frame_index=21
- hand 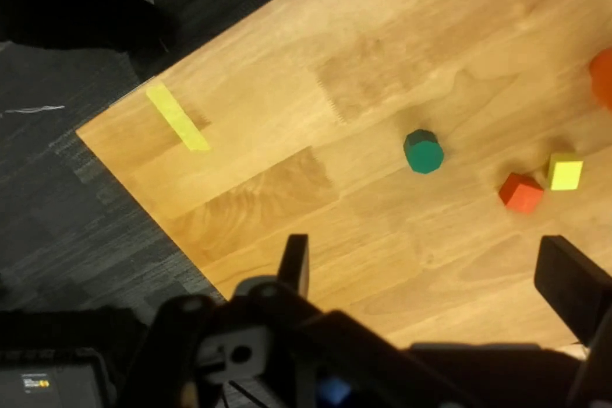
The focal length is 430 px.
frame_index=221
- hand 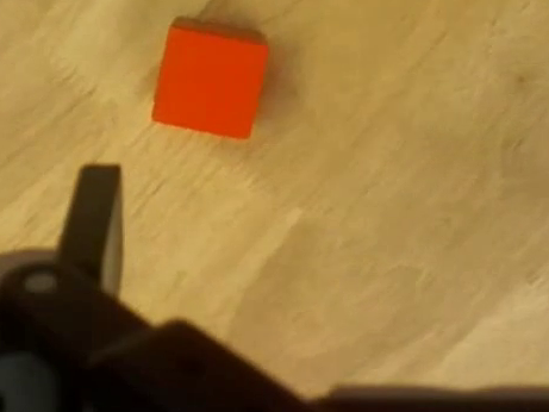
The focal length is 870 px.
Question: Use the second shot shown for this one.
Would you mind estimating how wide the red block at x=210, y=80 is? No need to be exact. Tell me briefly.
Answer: The breadth of the red block at x=210, y=80 is about 3 cm.

